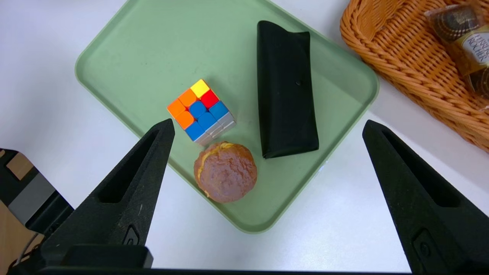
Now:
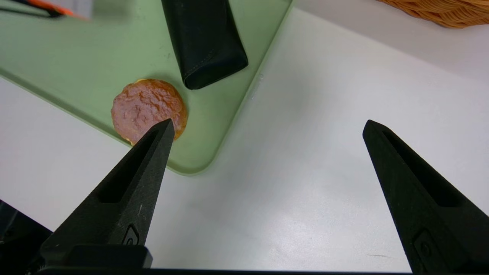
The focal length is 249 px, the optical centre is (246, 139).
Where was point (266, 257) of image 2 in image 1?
out of view
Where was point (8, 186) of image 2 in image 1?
[84, 198]
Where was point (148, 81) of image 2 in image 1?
[236, 148]
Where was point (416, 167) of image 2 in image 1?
on the gripper
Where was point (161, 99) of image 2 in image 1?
[245, 168]
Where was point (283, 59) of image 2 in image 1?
[348, 151]
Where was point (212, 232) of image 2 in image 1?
out of view
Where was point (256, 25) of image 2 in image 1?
[331, 116]
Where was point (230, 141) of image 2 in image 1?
[288, 210]
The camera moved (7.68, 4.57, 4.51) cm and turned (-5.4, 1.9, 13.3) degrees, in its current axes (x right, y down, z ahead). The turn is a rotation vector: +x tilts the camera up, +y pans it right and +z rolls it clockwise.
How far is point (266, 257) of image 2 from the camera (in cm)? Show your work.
Match in image 1: out of view, so can't triangulate
Depth ≈ 27.0 cm
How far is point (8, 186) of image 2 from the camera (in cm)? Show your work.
Match in image 1: (84, 198)
Lens distortion: small
Corrected for the turn = (84, 198) rotated by (5.4, -1.9, -13.3) degrees = (92, 211)
Parallax in x = 92 − 8 = 84 px
Pixels from centre = 92 − 246 = -154 px
Depth = (focal length × move right − pixels from centre × move ahead) / parallax = (249 × 7.68 − (-154) × 4.51) / 84 = (1912.32 − (-694.54)) / 84 = 2606.86 / 84 = 31.0 cm
